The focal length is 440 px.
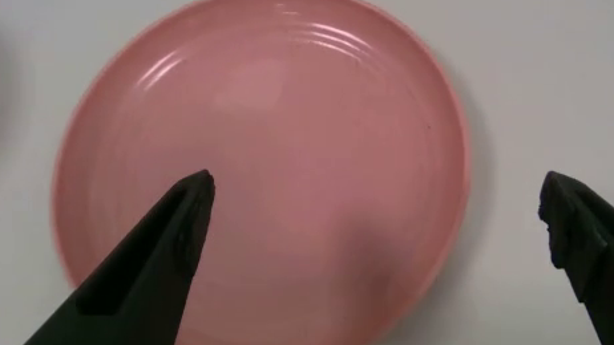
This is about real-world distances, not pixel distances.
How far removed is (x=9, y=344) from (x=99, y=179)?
0.259 feet

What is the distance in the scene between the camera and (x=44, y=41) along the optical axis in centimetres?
25.5

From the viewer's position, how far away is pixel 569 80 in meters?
0.19

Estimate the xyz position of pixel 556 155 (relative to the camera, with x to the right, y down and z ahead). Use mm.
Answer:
(107, -7, 178)

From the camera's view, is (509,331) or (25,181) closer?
(509,331)

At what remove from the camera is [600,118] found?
0.589 ft

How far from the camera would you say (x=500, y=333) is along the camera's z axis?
0.16 meters

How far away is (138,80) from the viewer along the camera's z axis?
21.5cm

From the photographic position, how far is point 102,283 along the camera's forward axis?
87mm

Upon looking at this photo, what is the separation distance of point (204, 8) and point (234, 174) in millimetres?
81

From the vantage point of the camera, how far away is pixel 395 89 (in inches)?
7.58

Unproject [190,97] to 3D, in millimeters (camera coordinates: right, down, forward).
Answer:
(-55, -36, 219)

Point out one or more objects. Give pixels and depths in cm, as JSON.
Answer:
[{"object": "pink plate", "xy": [265, 174], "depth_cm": 20.4}]

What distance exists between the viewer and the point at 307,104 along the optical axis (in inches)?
8.24

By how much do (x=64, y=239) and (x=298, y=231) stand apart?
0.314ft

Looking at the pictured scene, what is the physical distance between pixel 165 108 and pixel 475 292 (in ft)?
0.54

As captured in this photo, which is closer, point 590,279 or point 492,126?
point 590,279

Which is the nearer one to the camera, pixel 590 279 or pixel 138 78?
pixel 590 279
